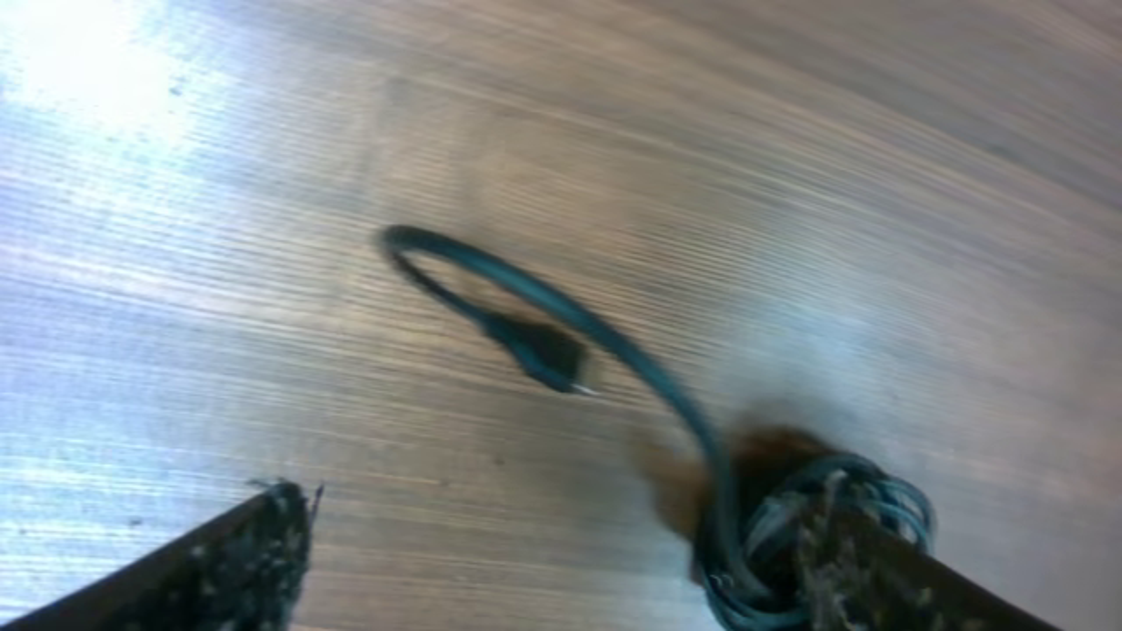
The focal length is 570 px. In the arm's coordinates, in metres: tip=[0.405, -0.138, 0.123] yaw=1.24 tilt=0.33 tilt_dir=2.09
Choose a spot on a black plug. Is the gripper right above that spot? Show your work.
Black plug: pixel (551, 353)
Where the gripper would land: (484, 334)
Offset right in the image ≈ 0.027 m
Offset up in the image ≈ -0.009 m
Image right, in the arm's axes = (cos(yaw), sin(yaw)) = (cos(1.24), sin(1.24)) = (0.325, 0.946)
Image up, in the arm's axes = (-sin(yaw), cos(yaw)) = (-0.946, 0.325)
Move = offset right × image right + offset up × image up = 0.027 × (0.325, 0.946) + (-0.009) × (-0.946, 0.325) = (0.017, 0.023) m
New position = tip + move = (0.405, -0.138) + (0.017, 0.023) = (0.422, -0.115) m
Length of the move = √(0.017² + 0.023²) = 0.029 m
Lined up (within 0.02 m)? 0.029 ≥ 0.02, so no
